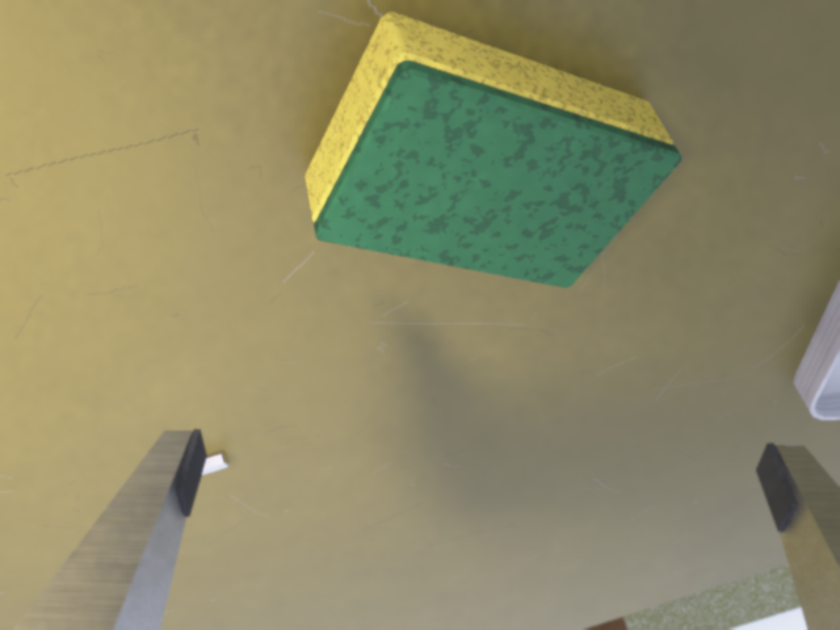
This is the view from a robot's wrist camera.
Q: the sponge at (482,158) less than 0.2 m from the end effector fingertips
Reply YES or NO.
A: YES
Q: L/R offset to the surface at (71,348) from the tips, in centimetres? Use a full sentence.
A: The horizontal offset in the image from the tool tip to the surface at (71,348) is 14.4 cm left.
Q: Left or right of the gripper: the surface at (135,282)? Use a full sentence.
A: With the gripper as reference, the surface at (135,282) sits to the left.
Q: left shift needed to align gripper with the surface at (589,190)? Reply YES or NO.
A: NO
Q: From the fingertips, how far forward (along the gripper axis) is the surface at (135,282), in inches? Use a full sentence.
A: Counting only the direction the gripper points, the surface at (135,282) is ahead of the jaw tips by 4.5 in.
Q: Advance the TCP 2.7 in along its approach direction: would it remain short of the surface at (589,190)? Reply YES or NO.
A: YES
